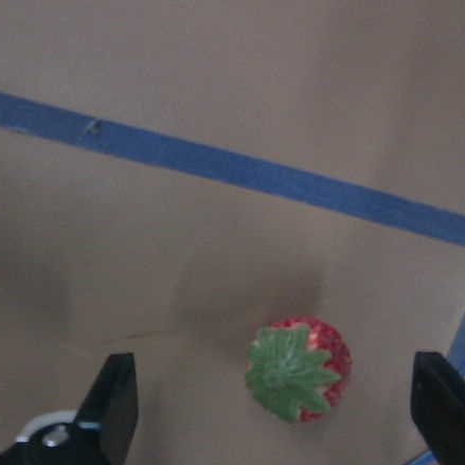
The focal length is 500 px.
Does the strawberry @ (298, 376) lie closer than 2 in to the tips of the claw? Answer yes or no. yes
